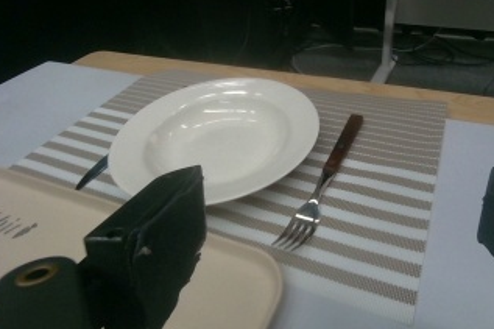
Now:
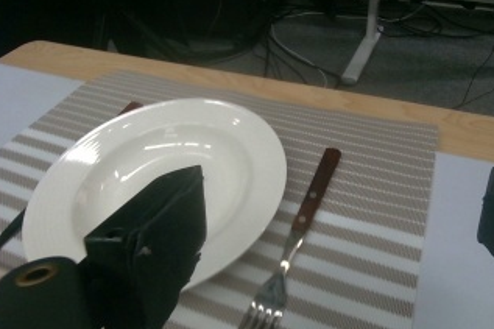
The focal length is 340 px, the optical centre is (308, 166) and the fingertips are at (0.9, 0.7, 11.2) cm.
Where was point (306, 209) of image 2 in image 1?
[335, 156]
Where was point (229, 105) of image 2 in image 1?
[270, 81]
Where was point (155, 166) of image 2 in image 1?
[211, 125]
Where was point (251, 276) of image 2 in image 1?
[289, 203]
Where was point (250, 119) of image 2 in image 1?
[288, 91]
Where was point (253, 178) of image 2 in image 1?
[290, 132]
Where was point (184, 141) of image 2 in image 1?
[234, 108]
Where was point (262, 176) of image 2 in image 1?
[298, 131]
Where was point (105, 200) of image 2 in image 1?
[174, 143]
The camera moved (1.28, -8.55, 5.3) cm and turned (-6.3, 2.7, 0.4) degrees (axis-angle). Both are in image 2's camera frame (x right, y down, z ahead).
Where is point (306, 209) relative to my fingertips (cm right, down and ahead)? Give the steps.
In image 1: (335, 156)
Lens distortion: small
With the camera's turn undone = (335, 156) rotated by (6.3, -2.7, -0.4) degrees = (319, 118)
Shift in y = 118 - 209 = -91 px
Pixels from centre = 118 - 166 = -48 px
Depth = (focal length × move down - pixels from centre × move ahead) / shift = (340 × (-8.55) - (-48) × 5.3) / (-91) = (-2907 - (-254.4)) / (-91) = -2652.6 / (-91) = 29.1 cm
Right of the camera = (x - centre x) × depth / focal length = (306 - 308) × 29.1 / 340 = -0.2 cm
Down from the camera = (y - centre y) × depth / focal length = (209 - 166) × 29.1 / 340 = 3.7 cm
Offset = (right, down, depth) - fingertips = (-0.2, 3.7, 29.1) - (0.9, 0.7, 11.2) = (-1.1, 3.0, 17.9) cm
Is that point where the fingertips would close? no
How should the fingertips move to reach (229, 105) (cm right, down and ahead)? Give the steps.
In image 1: (270, 81)
Lens distortion: small
With the camera's turn undone = (270, 81) rotated by (6.3, -2.7, -0.4) degrees = (251, 40)
Shift in y = 40 - 105 = -65 px
Pixels from centre = 40 - 166 = -126 px
Depth = (focal length × move down - pixels from centre × move ahead) / shift = (340 × (-8.55) - (-126) × 5.3) / (-65) = (-2907 - (-667.8)) / (-65) = -2239.2 / (-65) = 34.4 cm
Right of the camera = (x - centre x) × depth / focal length = (229 - 308) × 34.4 / 340 = -8.0 cm
Down from the camera = (y - centre y) × depth / focal length = (105 - 166) × 34.4 / 340 = -6.2 cm
Offset = (right, down, depth) - fingertips = (-8.0, -6.2, 34.4) - (0.9, 0.7, 11.2) = (-8.9, -6.9, 23.2) cm
Is that point where the fingertips would close? no
